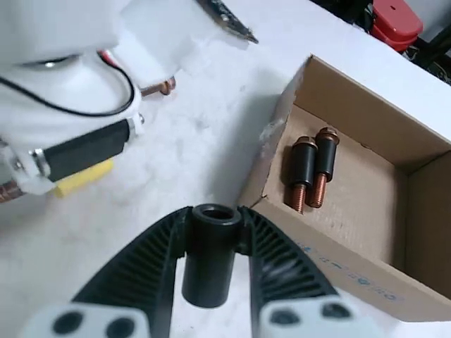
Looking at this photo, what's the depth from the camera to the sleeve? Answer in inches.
5 inches
